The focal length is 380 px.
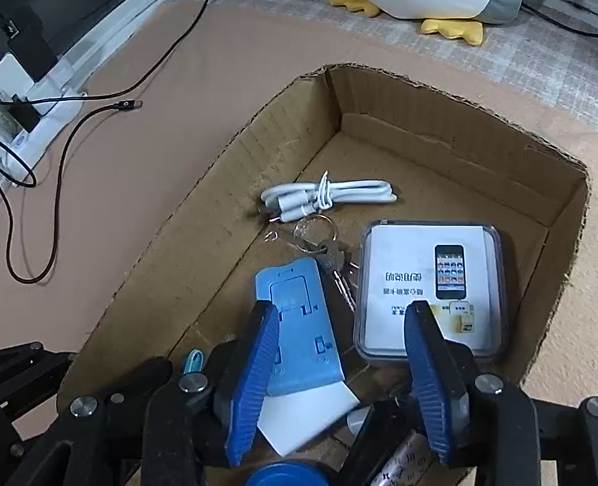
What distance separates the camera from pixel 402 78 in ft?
0.598

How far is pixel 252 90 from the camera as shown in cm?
30.2

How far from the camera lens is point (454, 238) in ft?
0.568

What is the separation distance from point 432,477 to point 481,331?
0.071m

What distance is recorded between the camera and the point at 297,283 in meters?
0.207

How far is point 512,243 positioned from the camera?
19.0 cm

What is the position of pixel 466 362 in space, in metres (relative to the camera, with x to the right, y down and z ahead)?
(0.040, 0.030, 0.083)

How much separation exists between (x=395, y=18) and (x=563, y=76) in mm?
163

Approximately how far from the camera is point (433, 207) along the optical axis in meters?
0.212

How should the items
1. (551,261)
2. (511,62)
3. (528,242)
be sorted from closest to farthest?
(551,261) → (528,242) → (511,62)

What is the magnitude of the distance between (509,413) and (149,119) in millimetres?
354

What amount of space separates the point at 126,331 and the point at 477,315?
0.177m

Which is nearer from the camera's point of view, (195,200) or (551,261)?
(551,261)

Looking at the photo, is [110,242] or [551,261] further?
[110,242]

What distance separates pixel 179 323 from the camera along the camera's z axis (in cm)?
21.9

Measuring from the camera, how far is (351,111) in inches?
9.26

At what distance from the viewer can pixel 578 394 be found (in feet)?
0.502

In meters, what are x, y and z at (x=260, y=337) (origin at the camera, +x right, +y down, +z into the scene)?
(-0.011, 0.026, 0.102)

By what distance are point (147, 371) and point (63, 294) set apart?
13.9 centimetres

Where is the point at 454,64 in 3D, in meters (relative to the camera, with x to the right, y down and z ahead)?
(0.123, -0.143, 0.262)

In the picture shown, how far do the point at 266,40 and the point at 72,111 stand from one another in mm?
241

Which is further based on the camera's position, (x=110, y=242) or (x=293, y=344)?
(x=110, y=242)

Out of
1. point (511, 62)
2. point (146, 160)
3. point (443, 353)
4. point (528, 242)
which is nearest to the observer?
point (443, 353)
